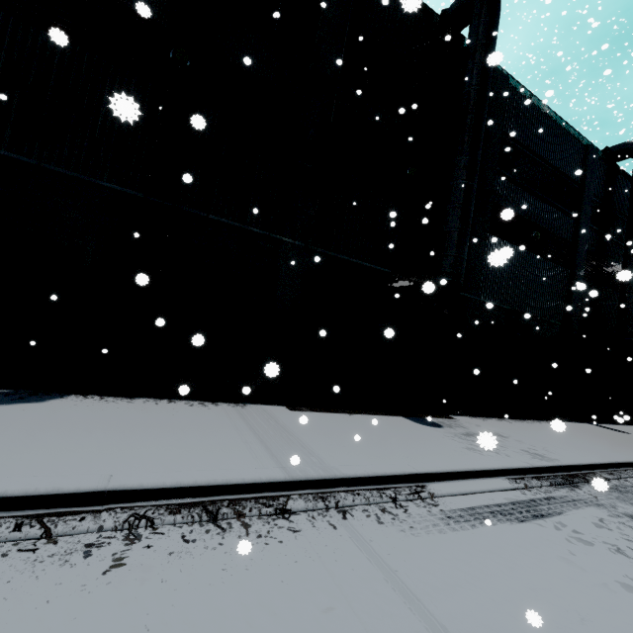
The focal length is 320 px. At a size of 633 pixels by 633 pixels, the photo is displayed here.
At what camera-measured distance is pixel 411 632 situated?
2822 mm

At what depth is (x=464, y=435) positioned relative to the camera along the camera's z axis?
955 centimetres

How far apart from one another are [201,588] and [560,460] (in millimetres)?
9495

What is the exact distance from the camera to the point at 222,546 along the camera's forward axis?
3490 mm

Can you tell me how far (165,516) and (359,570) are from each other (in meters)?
2.30

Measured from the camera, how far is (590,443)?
1170 cm

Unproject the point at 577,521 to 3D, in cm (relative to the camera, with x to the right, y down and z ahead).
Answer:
(462, 364, 561)

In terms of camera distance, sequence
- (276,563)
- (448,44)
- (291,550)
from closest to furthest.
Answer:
(276,563)
(291,550)
(448,44)

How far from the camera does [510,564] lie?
4039 mm

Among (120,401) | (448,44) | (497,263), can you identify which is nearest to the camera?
(497,263)

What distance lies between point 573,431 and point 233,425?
1488 cm

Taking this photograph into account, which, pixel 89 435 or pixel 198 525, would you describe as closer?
pixel 198 525

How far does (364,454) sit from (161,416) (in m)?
4.29

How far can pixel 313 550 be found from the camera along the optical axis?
12.1ft

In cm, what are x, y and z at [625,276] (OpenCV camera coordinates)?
(417, -54, 427)

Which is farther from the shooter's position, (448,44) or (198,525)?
(448,44)

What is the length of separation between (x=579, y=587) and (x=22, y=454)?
7226 mm

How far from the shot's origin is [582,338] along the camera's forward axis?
686 inches

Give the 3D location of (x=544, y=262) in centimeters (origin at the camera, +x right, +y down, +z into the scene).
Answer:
(1132, -268, 1572)

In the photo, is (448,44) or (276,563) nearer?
(276,563)

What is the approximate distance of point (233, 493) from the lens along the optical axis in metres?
4.41

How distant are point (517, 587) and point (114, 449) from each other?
559 cm

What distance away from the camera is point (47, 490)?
11.5 feet
